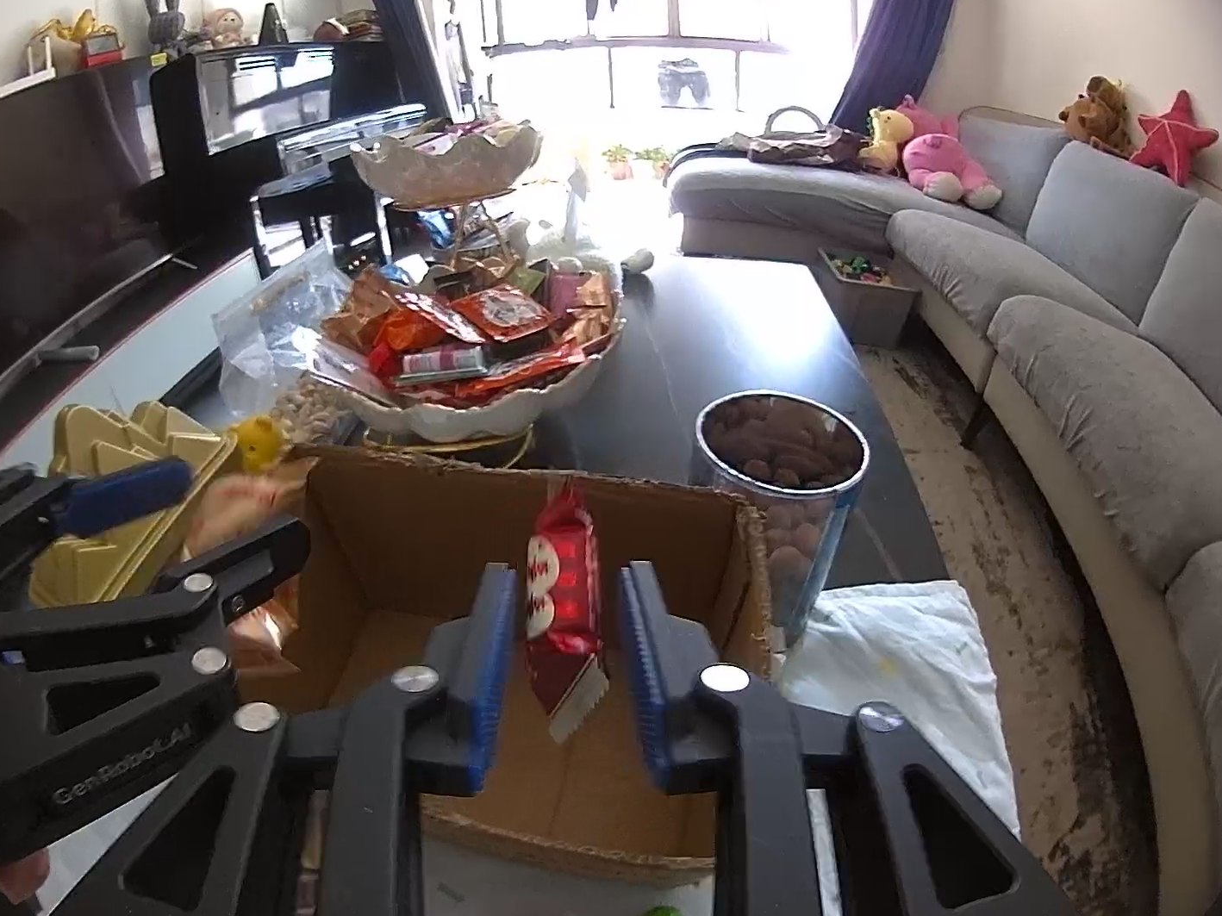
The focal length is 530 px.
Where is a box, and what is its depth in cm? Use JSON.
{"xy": [581, 807], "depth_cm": 23.2}
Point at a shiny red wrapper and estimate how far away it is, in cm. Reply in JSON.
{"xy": [566, 676], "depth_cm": 10.6}
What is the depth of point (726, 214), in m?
1.585
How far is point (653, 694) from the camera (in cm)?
7.5
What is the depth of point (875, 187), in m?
1.424
